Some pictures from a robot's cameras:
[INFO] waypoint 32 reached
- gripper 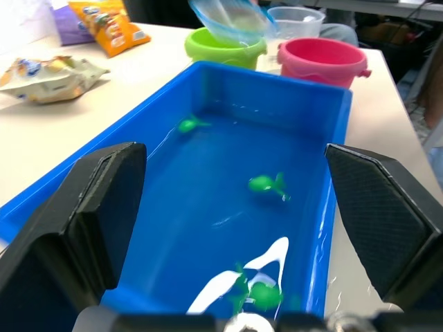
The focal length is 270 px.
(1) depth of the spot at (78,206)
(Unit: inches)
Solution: 2.3 inches from the camera.
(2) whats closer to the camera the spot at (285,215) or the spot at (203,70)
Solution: The spot at (285,215) is the nearer one.
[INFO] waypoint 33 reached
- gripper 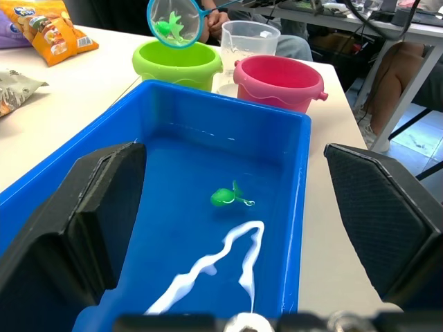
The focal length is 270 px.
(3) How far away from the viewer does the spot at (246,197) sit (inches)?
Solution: Close to 10.9 inches.
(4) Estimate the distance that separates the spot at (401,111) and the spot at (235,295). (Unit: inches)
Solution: Around 54.0 inches, point to point.
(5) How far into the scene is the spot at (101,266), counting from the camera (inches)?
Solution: It's about 2.6 inches away.
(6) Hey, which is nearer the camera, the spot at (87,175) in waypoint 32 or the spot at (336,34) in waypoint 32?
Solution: The spot at (87,175) in waypoint 32 is nearer the lens.
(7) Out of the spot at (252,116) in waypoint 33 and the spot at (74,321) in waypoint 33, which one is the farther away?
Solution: The spot at (252,116) in waypoint 33 is more distant.
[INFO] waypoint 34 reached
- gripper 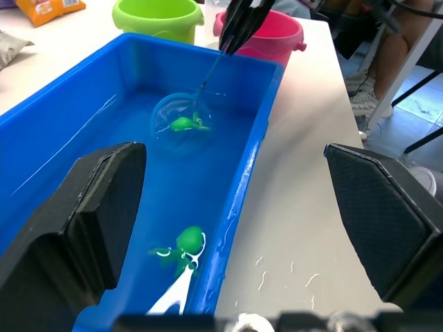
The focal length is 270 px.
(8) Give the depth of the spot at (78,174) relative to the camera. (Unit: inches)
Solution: Somewhere near 2.6 inches.
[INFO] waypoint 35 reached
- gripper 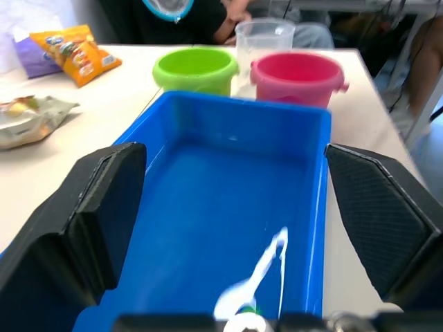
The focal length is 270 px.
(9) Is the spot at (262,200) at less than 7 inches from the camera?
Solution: no
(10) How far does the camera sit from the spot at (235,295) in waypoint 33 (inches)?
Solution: 7.9 inches.
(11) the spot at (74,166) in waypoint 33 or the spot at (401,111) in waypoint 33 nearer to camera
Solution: Looks like the spot at (74,166) in waypoint 33.
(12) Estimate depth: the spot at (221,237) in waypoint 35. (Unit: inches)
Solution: The camera is 9.8 inches from the spot at (221,237) in waypoint 35.
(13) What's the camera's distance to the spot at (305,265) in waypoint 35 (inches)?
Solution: Around 6.8 inches.
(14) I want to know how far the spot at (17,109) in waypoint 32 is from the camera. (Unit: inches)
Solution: It's about 16.4 inches away.
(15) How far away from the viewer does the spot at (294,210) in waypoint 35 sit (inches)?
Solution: Maybe 10.4 inches.
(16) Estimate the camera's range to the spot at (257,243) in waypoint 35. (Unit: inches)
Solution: Around 9.5 inches.
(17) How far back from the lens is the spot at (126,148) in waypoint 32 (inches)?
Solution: It's roughly 3.0 inches from the lens.
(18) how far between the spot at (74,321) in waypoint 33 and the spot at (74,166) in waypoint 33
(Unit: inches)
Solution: 1.5 inches
